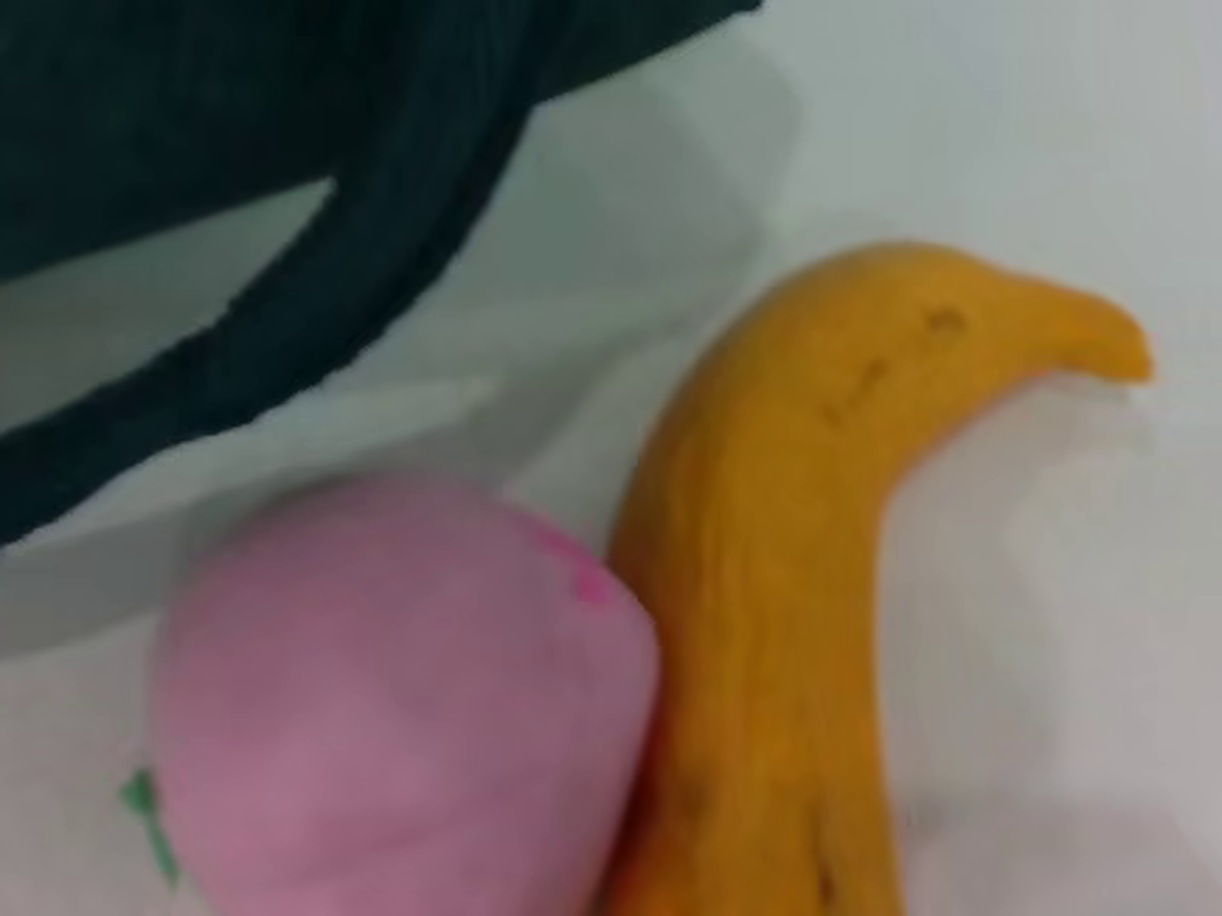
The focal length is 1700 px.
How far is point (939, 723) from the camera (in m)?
0.26
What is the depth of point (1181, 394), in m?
0.30
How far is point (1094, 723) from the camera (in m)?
0.27
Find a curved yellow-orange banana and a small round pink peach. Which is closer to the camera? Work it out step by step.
Curved yellow-orange banana: pixel (824, 583), depth: about 23.2 cm
Small round pink peach: pixel (405, 731), depth: about 20.7 cm
Depths: 20.7 < 23.2
Answer: small round pink peach
